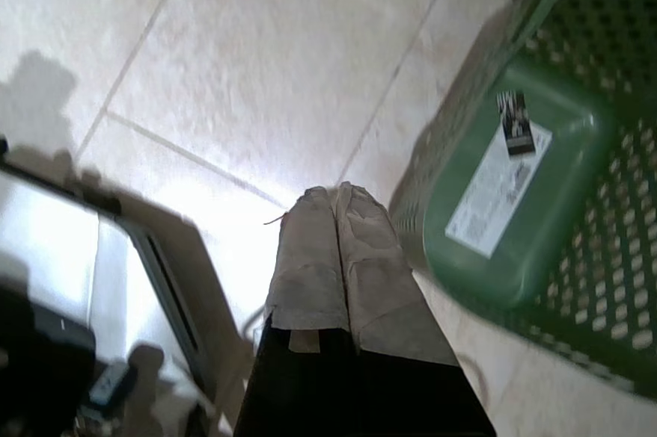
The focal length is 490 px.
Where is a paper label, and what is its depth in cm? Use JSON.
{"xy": [503, 176], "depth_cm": 68.9}
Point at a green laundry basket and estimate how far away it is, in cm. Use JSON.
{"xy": [622, 270], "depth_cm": 53.4}
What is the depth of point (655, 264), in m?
0.49
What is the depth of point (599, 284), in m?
0.56
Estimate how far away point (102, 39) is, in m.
0.69
